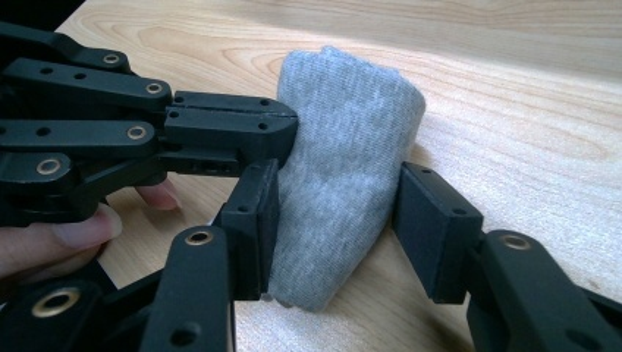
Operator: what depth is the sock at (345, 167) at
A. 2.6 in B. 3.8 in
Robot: B
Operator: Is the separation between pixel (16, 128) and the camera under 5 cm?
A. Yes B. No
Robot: B
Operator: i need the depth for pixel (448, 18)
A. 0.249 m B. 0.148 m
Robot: B
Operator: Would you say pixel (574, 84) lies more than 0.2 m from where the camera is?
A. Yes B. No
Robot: B
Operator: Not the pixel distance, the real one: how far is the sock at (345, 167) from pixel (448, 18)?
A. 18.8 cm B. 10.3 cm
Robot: B
